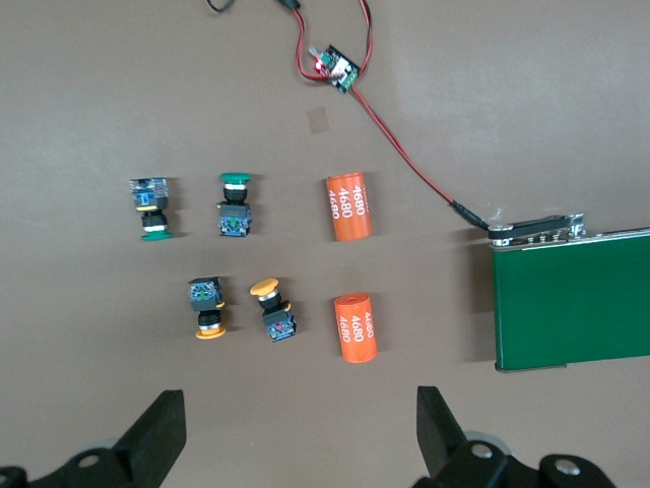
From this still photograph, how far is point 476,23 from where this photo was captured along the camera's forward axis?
1.521ft

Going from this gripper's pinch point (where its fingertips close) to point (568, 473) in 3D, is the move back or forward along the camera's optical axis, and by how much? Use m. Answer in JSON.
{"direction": "back", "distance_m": 0.072}

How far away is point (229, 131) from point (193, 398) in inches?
14.89

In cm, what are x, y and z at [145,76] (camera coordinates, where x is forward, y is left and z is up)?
(48.3, 22.6, 21.2)

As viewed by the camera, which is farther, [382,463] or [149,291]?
[382,463]

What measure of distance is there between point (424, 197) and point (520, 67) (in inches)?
7.54

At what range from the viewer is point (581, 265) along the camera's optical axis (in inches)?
17.64

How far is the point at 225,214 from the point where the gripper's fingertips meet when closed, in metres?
0.359

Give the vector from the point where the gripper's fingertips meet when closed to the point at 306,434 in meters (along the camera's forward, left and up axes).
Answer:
(0.412, 0.022, -0.211)

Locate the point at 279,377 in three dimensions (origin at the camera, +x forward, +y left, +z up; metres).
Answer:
(0.560, 0.069, -0.184)

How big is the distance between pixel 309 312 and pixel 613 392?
1.465ft

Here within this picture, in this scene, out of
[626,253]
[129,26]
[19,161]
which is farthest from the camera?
[19,161]

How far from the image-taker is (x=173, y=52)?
18.77 inches

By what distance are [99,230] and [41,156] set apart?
117mm

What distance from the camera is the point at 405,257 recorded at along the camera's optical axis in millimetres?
522

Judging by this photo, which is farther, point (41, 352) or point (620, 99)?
point (41, 352)

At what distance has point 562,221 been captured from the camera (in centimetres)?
46.3

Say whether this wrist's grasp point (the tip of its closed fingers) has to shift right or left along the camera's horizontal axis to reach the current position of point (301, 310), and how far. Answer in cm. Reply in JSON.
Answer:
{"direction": "left", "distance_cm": 2.7}

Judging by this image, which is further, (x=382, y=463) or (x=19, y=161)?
(x=382, y=463)

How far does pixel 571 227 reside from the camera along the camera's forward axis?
18.37 inches

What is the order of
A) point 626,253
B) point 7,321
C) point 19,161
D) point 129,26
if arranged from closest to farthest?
point 626,253, point 129,26, point 19,161, point 7,321

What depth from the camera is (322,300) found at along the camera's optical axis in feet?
1.762

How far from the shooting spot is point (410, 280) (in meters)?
0.528

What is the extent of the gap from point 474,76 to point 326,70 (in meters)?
0.180

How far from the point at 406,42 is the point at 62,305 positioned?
0.573 m

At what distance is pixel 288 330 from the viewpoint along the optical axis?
517 millimetres

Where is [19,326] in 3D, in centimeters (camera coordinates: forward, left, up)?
(55.2, 43.6, -11.1)
